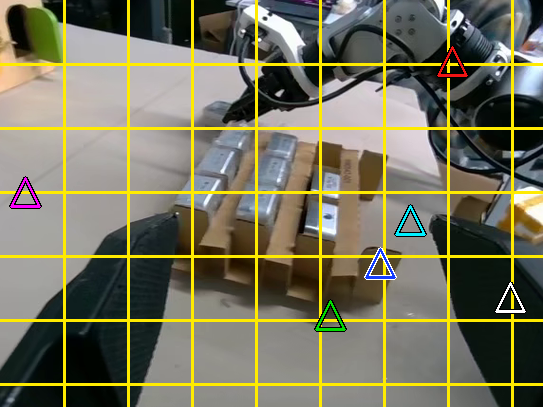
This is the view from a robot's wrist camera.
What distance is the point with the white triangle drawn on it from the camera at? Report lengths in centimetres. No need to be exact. 7 centimetres.
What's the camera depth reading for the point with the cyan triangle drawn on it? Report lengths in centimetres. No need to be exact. 37 centimetres.
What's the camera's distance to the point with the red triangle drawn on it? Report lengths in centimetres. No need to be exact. 34 centimetres.
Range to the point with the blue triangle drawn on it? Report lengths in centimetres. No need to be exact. 25 centimetres.
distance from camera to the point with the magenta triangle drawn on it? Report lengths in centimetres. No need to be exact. 33 centimetres.
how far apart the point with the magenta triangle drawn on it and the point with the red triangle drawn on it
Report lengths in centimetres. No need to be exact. 41 centimetres.
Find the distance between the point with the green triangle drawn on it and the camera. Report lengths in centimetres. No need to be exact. 26 centimetres.
